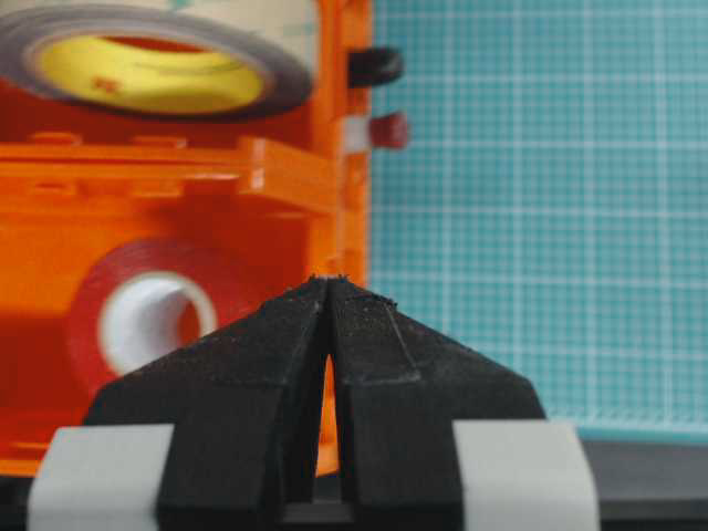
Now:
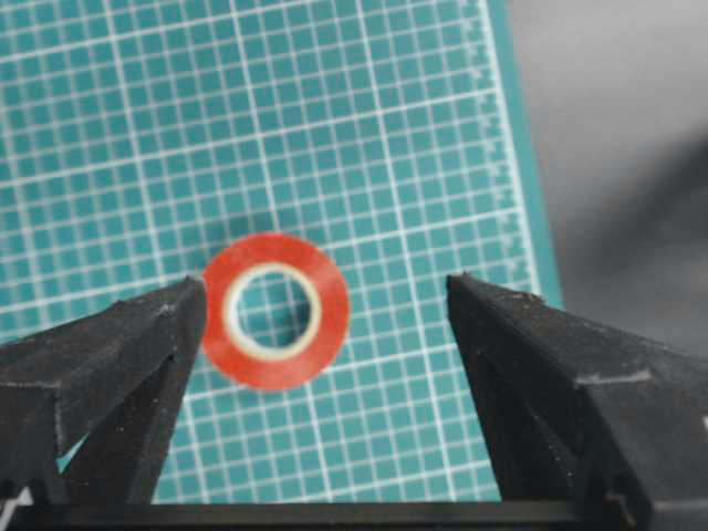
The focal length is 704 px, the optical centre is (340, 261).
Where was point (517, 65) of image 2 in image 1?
out of view
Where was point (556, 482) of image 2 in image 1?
on the gripper
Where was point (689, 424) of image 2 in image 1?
on the gripper
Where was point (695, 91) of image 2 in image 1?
out of view
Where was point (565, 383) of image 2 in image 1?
on the gripper
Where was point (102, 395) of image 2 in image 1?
on the gripper
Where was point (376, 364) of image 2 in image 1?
[647, 214]
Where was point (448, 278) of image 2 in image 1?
moved
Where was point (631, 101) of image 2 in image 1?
out of view
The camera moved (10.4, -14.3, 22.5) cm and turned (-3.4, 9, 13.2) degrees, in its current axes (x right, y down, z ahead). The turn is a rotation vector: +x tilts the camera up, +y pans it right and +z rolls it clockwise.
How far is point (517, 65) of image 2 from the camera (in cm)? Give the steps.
Same point in image 1: out of view, so can't triangulate
Depth ≈ 28.4 cm
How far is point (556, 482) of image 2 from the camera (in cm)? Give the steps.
Same point in image 1: it moves with the camera, so can't triangulate
Depth ≈ 12.3 cm
